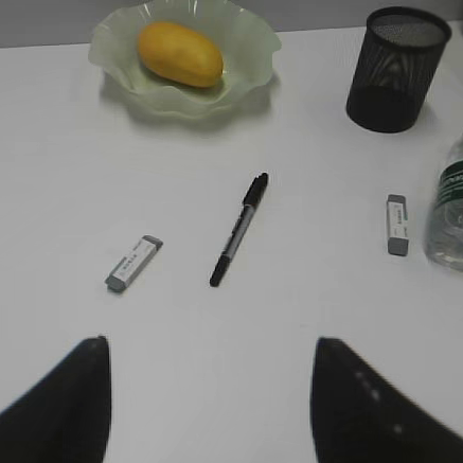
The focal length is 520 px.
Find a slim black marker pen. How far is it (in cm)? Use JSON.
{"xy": [238, 228], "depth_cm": 45.6}
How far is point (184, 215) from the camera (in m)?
0.476
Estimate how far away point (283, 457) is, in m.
0.335
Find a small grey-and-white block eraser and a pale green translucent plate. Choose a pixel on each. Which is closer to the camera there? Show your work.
Small grey-and-white block eraser: pixel (135, 264), depth: about 42.6 cm
Pale green translucent plate: pixel (256, 48), depth: about 60.4 cm
Depths: 42.6 < 60.4
Answer: small grey-and-white block eraser
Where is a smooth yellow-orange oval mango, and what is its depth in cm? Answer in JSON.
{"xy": [179, 52], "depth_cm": 57.4}
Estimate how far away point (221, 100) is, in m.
0.547
